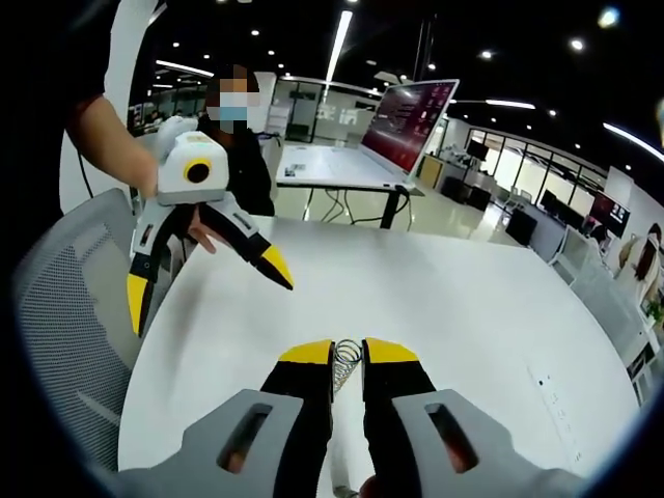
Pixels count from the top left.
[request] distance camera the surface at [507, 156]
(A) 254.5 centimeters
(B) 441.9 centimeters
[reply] (B)
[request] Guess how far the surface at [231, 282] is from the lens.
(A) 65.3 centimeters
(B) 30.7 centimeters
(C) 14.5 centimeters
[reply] (B)
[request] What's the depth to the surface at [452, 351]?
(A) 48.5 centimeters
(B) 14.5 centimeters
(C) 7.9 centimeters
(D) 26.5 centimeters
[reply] (D)
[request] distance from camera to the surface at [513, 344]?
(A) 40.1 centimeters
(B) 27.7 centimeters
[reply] (B)
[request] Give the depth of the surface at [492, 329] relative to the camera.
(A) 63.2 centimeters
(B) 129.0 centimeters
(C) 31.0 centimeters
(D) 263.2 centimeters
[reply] (C)
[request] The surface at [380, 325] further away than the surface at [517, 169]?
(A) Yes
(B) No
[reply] (B)
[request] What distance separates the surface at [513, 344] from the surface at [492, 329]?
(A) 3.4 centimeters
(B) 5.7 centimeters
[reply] (B)
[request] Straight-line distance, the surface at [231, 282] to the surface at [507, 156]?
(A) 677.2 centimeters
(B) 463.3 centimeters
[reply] (A)
